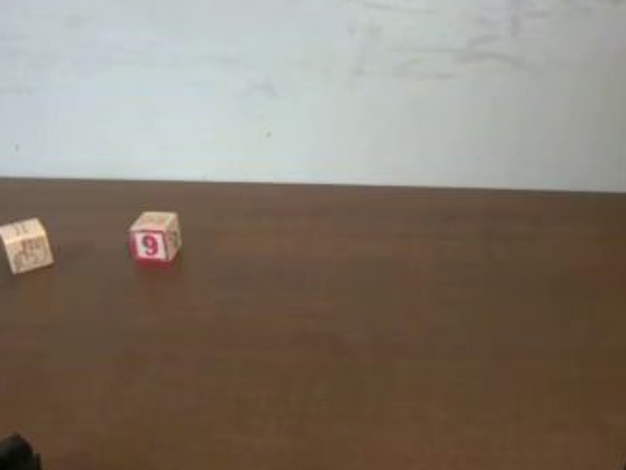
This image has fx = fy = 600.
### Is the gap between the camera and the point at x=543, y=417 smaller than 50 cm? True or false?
true

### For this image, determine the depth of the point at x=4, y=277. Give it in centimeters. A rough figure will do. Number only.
47

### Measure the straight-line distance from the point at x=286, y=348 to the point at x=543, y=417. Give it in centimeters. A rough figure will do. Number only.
16

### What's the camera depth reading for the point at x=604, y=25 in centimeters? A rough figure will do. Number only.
54

